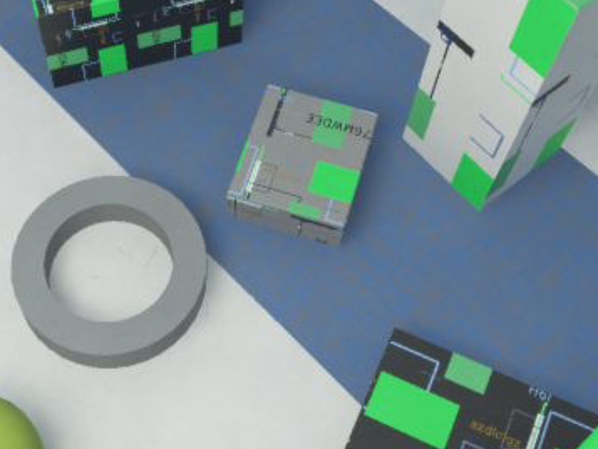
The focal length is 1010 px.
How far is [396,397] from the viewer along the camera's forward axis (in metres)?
0.568

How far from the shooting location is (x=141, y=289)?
605 millimetres

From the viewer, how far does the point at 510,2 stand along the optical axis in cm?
50.2

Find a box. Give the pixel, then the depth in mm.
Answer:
(531, 25), 500 mm

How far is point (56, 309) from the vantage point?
1.866 feet

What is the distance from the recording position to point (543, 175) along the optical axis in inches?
26.00

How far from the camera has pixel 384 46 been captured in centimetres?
69.8

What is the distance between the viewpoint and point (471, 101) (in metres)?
0.579

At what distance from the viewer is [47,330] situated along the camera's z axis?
22.15 inches
